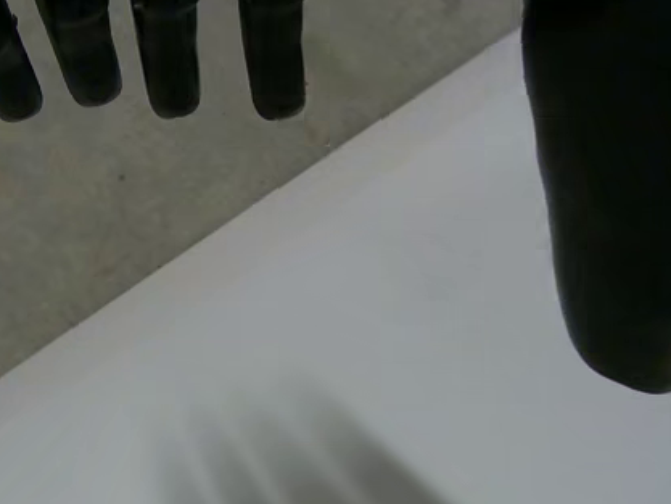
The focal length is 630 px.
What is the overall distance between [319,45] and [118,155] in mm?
245

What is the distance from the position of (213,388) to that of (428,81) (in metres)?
0.481

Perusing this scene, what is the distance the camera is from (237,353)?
0.442m

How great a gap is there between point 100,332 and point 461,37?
522 millimetres

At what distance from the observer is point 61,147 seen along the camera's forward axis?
597 mm

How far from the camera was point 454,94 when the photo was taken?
0.688 m

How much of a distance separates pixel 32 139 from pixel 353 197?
310 millimetres

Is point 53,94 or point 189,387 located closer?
point 189,387

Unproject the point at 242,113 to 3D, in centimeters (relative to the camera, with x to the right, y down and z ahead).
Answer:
(-9.9, -14.6, 66.7)

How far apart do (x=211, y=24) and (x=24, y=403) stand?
40.5 cm

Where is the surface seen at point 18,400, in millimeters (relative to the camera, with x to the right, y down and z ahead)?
(-284, 133, 537)

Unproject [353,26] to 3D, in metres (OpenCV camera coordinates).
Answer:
(0.018, -0.245, 0.702)

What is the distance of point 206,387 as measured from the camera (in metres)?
0.422

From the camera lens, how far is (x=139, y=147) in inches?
24.75

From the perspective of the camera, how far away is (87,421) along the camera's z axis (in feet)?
1.476

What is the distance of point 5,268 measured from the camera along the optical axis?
594mm

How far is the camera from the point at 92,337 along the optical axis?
1.903ft

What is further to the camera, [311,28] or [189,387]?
[311,28]

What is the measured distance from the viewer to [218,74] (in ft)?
2.131

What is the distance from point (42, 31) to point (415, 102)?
39.5 centimetres
